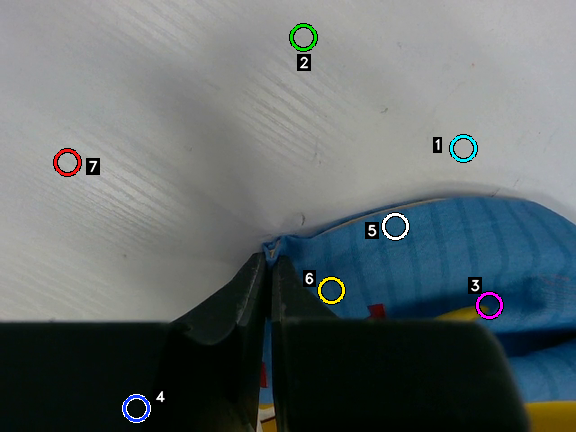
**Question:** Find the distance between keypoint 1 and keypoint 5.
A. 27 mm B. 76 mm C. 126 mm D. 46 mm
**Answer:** D

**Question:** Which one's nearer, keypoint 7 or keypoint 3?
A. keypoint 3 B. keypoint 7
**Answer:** B

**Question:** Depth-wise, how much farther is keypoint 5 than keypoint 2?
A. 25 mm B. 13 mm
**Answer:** A

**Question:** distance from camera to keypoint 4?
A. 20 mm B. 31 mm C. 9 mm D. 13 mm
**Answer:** B

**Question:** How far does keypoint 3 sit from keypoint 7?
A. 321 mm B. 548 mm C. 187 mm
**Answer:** C

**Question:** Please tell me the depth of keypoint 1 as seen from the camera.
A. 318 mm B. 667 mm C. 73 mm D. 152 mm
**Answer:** D

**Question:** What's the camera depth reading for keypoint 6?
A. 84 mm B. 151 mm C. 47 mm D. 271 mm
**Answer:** B

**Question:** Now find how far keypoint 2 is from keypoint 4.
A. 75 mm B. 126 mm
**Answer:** B

